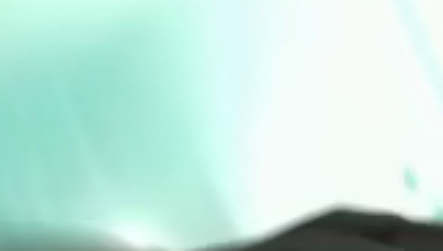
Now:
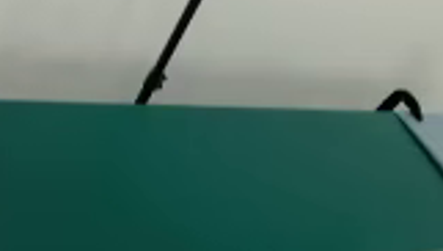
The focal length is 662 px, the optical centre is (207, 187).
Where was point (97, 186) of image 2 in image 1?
out of view
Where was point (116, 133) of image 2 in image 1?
out of view
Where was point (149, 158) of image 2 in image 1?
out of view
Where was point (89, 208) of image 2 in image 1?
out of view
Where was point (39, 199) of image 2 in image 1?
out of view
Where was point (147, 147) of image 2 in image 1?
out of view
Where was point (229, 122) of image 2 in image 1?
out of view
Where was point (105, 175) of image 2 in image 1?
out of view
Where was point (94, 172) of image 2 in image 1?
out of view
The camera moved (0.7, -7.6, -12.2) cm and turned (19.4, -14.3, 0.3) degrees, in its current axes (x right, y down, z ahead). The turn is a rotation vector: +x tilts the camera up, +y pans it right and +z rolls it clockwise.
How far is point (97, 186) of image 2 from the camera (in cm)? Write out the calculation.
Same point in image 1: out of view, so can't triangulate
Depth by eye ≈ 77.9 cm
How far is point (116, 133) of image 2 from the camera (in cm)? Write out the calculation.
Same point in image 1: out of view, so can't triangulate
Depth by eye ≈ 86.3 cm
